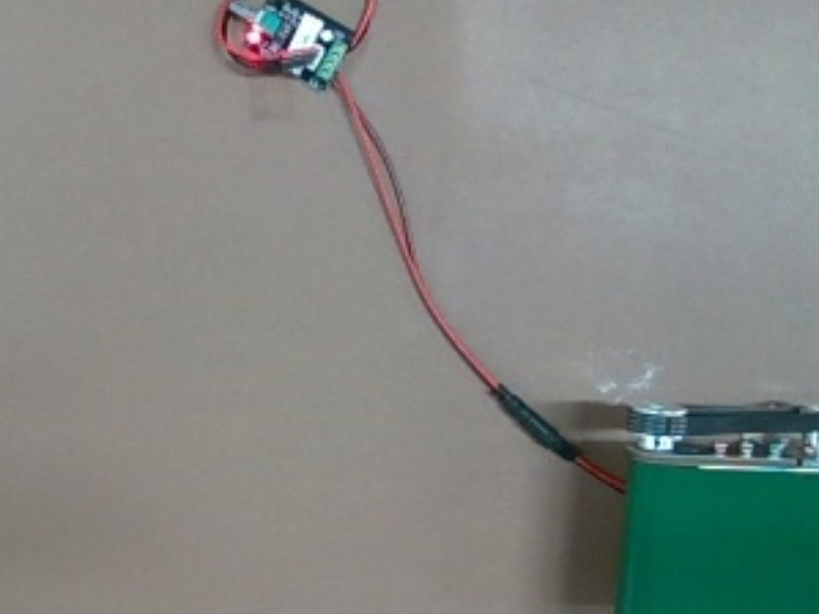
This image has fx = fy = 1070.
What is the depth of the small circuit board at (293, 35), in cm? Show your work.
Real size ≈ 5.5 cm
Edges: (248, 9), (340, 64)
Size in pixels = √((340 - 248)² + (64 - 9)²) = 107 px
Depth = focal length · real size / size in pixels = 1070 · 5.5 / 107 = 55.0 cm
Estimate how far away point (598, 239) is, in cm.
57.8
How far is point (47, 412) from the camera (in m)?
0.58
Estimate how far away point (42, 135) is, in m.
0.56
